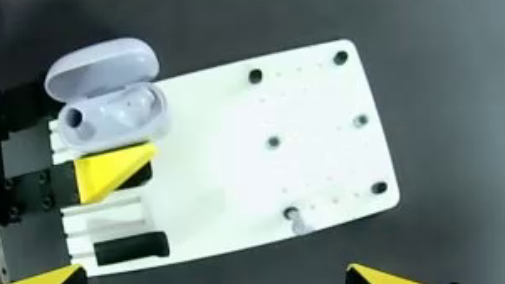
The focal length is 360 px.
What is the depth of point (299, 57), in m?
0.310
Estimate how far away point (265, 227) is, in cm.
28.9
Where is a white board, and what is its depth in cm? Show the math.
Location: (223, 185)
Edge pixels: (199, 70), (240, 249)
Size in pixels = √((240 - 199)² + (249 - 70)²) = 184 px
Actual size ≈ 15.9 cm
Distance from the camera = focal length · actual size / size in pixels = 360 · 15.9 / 184 = 31.1 cm
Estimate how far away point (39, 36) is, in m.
0.338
